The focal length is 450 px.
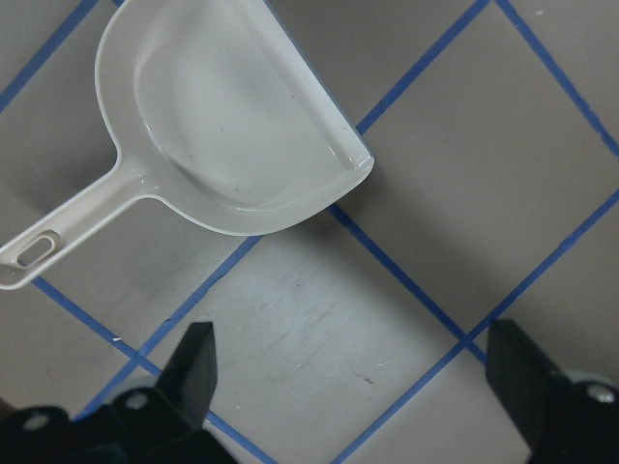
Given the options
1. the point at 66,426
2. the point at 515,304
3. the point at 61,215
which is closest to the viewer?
the point at 66,426

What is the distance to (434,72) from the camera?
0.425m

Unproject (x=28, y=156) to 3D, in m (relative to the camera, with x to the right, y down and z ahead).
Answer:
(-0.250, -0.066, 0.391)

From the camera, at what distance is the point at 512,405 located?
0.126m

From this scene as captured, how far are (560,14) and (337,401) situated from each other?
0.439m

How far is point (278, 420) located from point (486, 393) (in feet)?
0.714

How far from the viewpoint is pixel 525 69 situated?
435 mm

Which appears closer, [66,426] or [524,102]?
[66,426]

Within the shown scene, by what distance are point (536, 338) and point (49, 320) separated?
0.477 m

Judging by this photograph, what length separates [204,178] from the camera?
0.396 metres

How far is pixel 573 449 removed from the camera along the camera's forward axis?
89mm

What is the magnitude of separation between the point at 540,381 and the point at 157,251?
363mm

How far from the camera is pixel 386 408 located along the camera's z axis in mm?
454

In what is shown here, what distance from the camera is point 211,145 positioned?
39.2 cm

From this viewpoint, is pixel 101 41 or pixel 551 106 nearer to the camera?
pixel 101 41

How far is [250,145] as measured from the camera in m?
0.399

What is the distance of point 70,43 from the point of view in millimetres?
383

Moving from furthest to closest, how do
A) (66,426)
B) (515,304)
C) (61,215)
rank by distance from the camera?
1. (515,304)
2. (61,215)
3. (66,426)

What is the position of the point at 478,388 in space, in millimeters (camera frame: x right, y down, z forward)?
(170, 163, 463)

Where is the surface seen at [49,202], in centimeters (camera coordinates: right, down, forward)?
(-23.5, -2.5, 39.7)

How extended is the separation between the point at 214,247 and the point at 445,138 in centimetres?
24.4

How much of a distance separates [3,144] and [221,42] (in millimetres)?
211

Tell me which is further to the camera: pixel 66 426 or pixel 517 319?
pixel 517 319
